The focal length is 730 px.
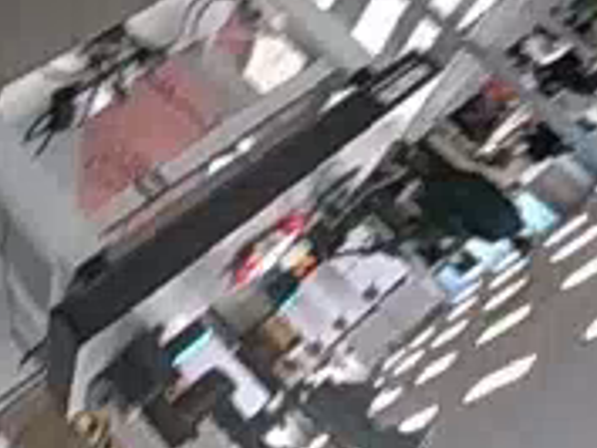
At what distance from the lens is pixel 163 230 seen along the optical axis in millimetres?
1510

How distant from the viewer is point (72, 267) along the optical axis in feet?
4.726

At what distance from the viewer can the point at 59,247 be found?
1.435 meters

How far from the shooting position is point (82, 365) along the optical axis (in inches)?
57.69

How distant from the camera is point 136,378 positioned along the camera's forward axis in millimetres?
1663

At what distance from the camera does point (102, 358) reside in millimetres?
1559

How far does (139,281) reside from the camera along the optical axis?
145.4 centimetres

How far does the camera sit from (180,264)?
1492mm

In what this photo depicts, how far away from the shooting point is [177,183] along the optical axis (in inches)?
65.83
